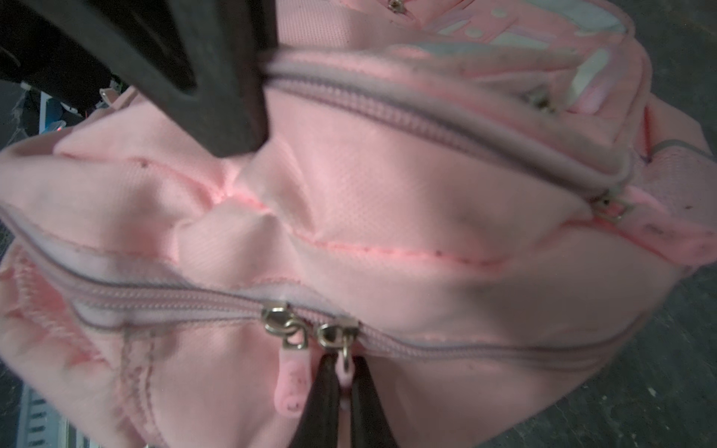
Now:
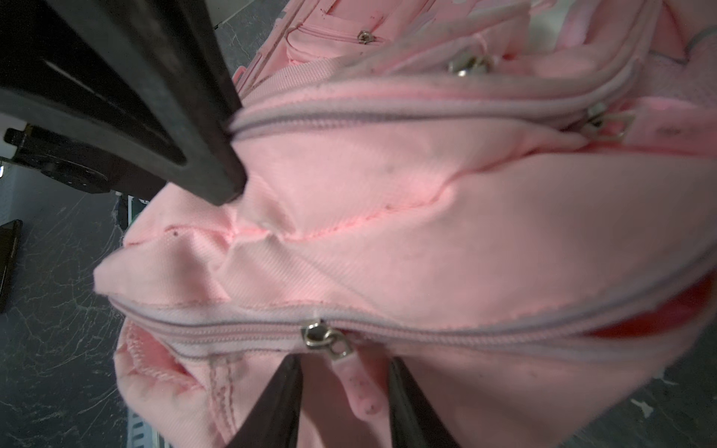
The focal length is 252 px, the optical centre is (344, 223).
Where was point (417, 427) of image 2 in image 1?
on the gripper
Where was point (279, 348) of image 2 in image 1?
moved
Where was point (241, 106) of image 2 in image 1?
moved
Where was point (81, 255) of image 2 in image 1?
out of view
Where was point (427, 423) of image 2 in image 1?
on the gripper
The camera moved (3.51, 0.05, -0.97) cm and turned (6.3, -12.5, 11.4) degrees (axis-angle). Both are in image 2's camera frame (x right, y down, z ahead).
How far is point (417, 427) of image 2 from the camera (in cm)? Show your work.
Match in image 1: it moves with the camera, so can't triangulate
Estimated depth ≈ 6.1 cm
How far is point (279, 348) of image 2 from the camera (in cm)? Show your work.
Match in image 1: it moved, so can't triangulate
Estimated depth ≈ 8.9 cm
